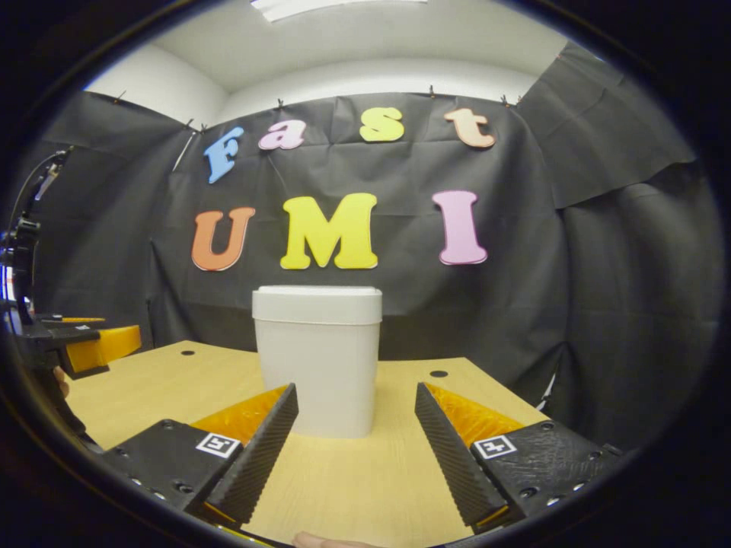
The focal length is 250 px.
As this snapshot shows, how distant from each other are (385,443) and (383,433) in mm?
34

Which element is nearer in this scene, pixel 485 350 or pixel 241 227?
pixel 485 350

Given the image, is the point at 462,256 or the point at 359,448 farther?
the point at 462,256

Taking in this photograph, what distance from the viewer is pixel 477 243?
0.771m

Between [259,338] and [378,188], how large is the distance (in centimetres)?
73.6

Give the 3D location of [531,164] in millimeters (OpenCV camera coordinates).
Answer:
(682, -520, 731)

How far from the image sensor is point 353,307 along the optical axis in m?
0.329

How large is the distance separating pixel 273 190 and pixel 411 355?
0.892 m

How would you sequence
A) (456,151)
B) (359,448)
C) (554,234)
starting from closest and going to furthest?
(359,448), (554,234), (456,151)

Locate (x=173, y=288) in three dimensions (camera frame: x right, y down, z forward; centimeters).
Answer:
(-87.8, 6.8, 86.8)

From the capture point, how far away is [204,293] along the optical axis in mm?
863

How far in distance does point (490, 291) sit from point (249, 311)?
881 mm

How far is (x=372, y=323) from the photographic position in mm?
336

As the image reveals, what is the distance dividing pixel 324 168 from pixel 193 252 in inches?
27.51

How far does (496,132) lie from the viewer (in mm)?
766

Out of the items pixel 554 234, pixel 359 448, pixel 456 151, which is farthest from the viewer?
pixel 456 151

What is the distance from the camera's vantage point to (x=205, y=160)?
3.100ft

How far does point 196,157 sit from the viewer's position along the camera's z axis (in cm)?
94.4

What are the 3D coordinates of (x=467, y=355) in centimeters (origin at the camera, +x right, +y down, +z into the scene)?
(36.3, 32.7, 77.3)

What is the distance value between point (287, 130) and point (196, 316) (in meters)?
1.049

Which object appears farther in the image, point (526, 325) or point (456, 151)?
point (456, 151)

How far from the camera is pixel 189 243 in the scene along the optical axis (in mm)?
894

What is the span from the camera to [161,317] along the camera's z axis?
2.797 ft
